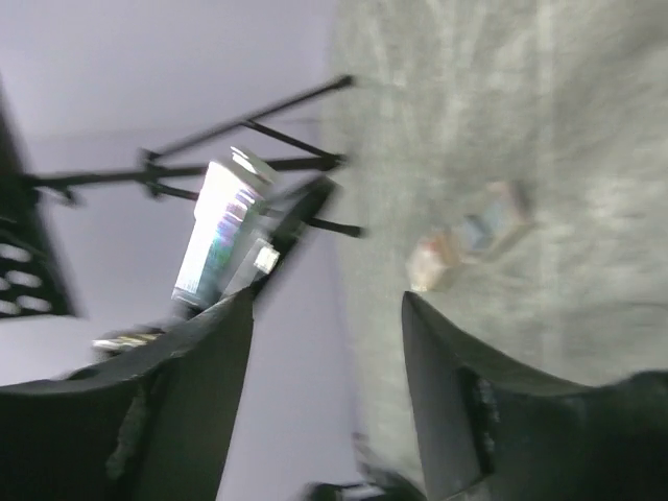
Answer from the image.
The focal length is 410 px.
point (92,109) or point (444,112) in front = point (444,112)
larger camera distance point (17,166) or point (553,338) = point (17,166)
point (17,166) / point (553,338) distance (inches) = 23.5
